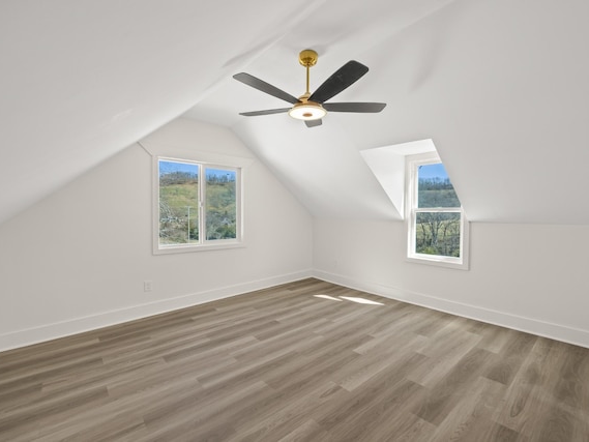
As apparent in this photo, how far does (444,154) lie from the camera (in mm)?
2982

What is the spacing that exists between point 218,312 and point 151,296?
2.74 ft

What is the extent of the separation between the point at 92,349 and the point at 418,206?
412cm

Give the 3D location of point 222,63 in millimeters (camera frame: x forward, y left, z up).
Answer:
(1692, 415, 907)

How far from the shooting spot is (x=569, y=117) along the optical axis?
2.11m

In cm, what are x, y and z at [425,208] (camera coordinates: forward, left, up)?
(398, -182, 17)

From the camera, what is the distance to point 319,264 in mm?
5455

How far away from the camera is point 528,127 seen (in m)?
2.32

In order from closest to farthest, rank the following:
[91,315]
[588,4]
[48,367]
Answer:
1. [588,4]
2. [48,367]
3. [91,315]

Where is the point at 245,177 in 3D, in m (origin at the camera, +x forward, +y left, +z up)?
(4.56, 0.75, 0.68)

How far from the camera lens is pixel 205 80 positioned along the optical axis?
186 cm

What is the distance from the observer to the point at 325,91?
213 cm

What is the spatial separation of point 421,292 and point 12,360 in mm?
4392

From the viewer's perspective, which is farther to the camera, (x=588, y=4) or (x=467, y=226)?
(x=467, y=226)

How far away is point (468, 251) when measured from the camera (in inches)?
138

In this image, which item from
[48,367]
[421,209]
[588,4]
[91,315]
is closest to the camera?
[588,4]

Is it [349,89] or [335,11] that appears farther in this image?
[349,89]

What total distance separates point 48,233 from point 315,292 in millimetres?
3365

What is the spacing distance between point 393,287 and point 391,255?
47cm

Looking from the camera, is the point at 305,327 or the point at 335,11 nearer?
the point at 335,11

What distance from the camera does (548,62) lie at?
6.21 ft

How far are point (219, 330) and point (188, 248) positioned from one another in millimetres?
1280

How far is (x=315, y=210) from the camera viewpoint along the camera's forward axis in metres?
5.35
